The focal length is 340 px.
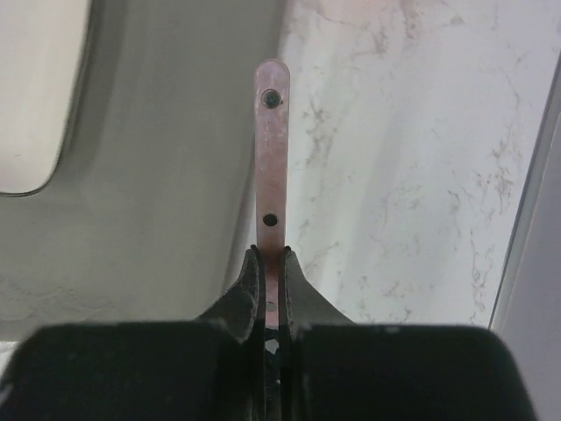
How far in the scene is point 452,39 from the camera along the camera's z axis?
0.934 ft

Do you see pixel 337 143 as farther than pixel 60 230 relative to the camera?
Yes

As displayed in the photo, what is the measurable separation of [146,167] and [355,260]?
176mm

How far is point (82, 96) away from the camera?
0.715ft

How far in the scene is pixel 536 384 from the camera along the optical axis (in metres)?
0.335

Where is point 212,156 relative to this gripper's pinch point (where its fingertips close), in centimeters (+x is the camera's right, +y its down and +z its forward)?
(-4.5, -5.9, 9.2)

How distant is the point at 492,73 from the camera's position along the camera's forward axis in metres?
0.297

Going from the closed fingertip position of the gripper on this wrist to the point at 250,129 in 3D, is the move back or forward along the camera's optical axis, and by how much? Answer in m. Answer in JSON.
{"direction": "forward", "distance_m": 0.097}

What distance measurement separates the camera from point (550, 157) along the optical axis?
0.326m

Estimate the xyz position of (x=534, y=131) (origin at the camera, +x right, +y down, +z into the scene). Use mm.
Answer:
(236, -74, 313)

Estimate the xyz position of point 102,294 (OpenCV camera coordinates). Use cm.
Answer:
(-12.0, 5.6, 23.2)

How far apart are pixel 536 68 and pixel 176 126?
320 mm

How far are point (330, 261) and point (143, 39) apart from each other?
209 millimetres

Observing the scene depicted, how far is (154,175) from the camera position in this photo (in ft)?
0.765

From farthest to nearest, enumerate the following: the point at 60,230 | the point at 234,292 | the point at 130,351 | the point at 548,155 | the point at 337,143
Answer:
the point at 548,155, the point at 337,143, the point at 60,230, the point at 234,292, the point at 130,351

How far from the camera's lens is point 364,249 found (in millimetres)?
283

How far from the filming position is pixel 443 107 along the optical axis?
289mm

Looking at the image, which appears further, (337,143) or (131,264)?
(337,143)

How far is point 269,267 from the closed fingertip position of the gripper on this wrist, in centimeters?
2.6

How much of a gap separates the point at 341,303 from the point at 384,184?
105mm

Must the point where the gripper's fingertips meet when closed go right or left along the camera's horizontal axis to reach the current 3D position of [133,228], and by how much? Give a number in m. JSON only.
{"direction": "left", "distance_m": 0.097}

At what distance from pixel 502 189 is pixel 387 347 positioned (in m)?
0.342

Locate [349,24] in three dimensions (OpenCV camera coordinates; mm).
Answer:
(54, -145, 263)

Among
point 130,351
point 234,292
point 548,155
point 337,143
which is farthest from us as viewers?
point 548,155

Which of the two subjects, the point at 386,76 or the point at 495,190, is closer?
the point at 386,76

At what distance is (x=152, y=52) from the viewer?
0.226m

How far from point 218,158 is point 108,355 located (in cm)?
21.8
